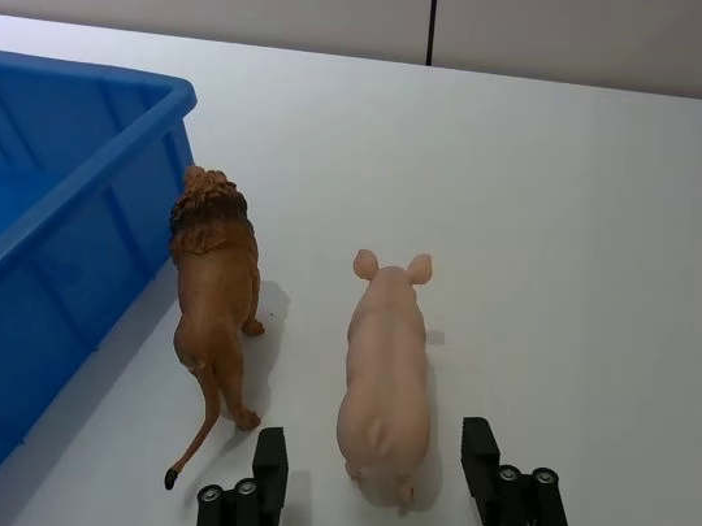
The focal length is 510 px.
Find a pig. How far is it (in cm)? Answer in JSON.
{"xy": [385, 364], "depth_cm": 17.1}
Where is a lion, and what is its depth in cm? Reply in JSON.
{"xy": [213, 291], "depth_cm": 18.9}
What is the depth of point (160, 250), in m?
0.26
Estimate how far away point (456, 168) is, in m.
0.33
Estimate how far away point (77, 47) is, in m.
0.45
